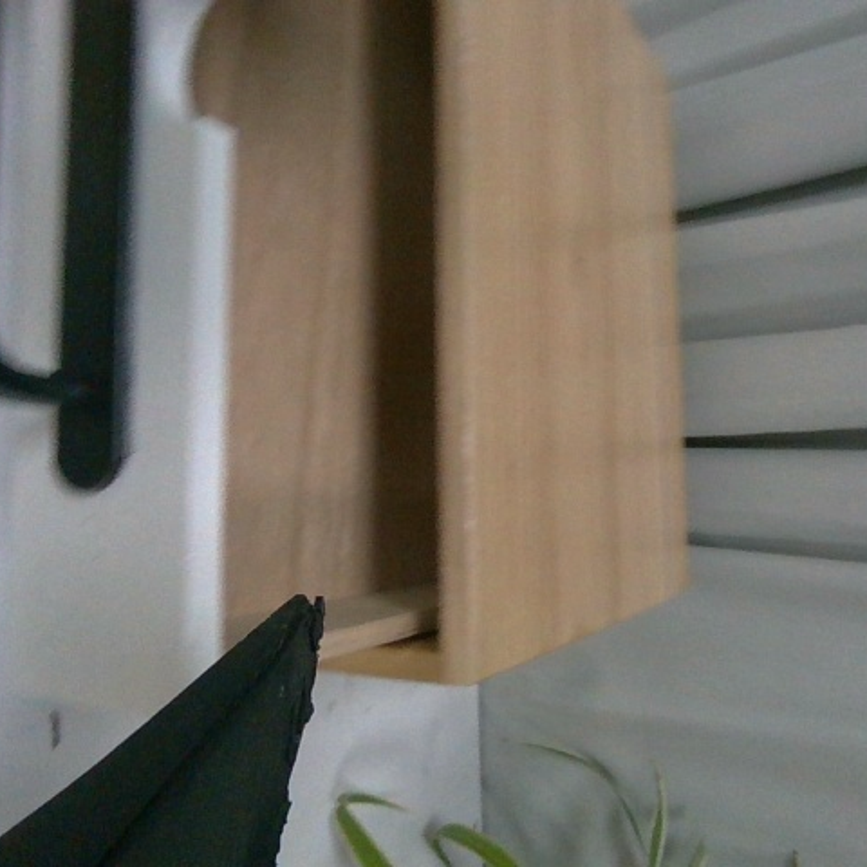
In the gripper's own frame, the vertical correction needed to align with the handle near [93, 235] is 2.6 centimetres up.
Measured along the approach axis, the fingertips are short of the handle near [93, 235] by 9.8 centimetres.
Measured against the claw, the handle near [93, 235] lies left.
